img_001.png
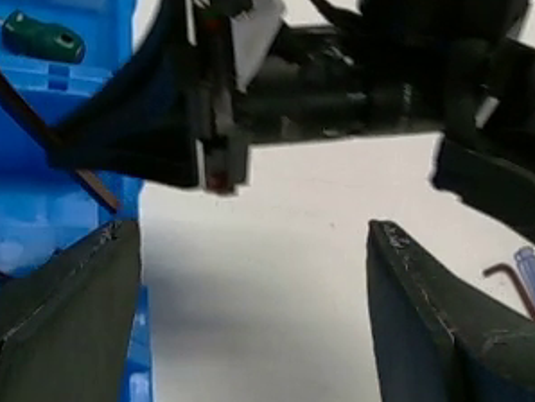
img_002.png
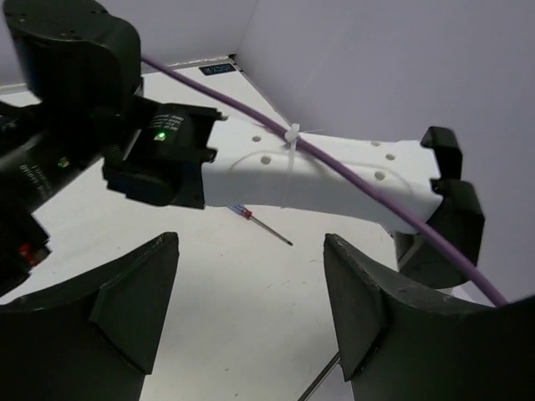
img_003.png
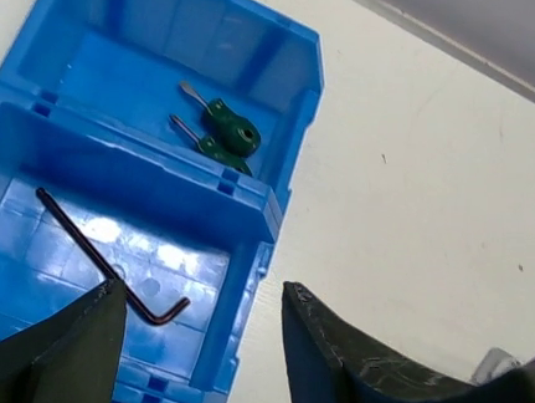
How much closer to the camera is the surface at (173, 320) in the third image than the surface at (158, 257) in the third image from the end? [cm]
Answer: 10.9 centimeters
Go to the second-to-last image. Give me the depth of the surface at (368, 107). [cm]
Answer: About 75.3 centimeters
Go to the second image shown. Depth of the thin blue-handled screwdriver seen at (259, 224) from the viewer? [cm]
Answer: About 63.4 centimeters
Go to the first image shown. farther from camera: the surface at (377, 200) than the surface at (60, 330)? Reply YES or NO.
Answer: YES
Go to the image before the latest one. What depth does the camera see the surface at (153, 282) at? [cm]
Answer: About 11.7 centimeters
